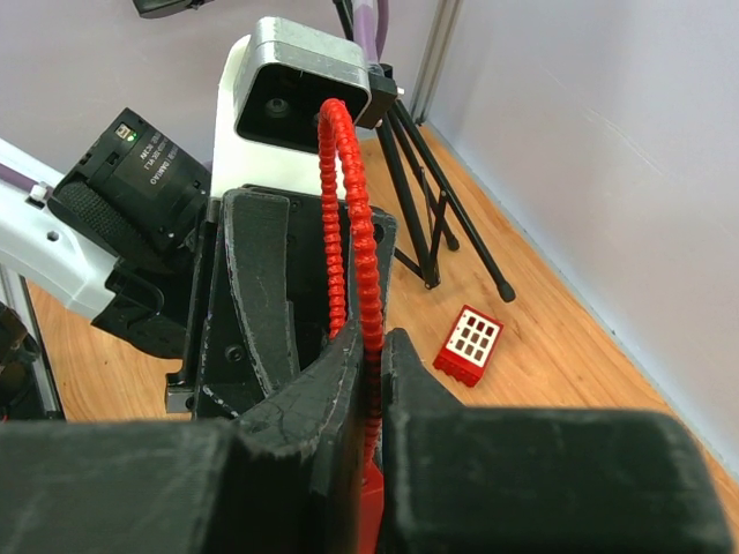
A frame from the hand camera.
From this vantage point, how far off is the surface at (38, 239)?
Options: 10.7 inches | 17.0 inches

10.7 inches

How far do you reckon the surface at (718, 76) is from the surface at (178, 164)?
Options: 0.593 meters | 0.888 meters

0.593 meters

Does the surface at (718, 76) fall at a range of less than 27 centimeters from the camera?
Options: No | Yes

No

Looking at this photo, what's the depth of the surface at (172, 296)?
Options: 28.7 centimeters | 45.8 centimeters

28.7 centimeters

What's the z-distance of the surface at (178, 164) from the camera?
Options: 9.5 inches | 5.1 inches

9.5 inches

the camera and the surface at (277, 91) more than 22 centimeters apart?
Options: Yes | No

No

